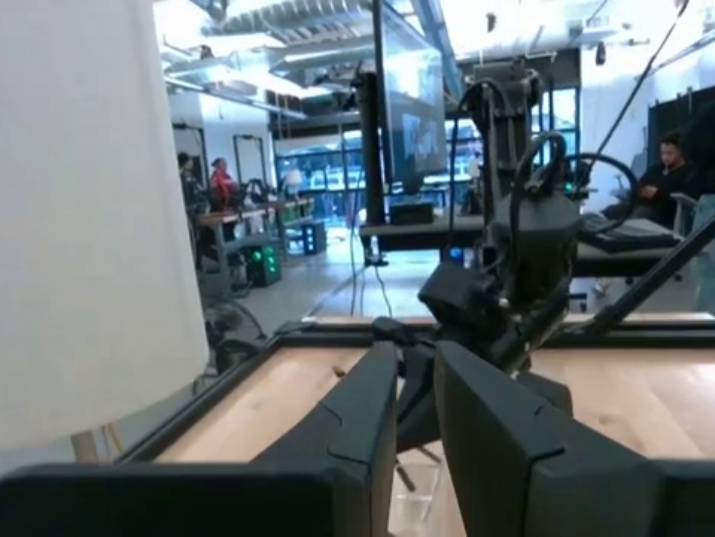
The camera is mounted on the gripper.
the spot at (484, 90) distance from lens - 551 mm.
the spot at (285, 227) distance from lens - 5217 mm.
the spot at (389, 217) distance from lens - 1281 mm.
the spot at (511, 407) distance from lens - 72 mm.
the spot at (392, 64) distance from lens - 1177 mm.
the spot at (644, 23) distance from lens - 4411 mm.
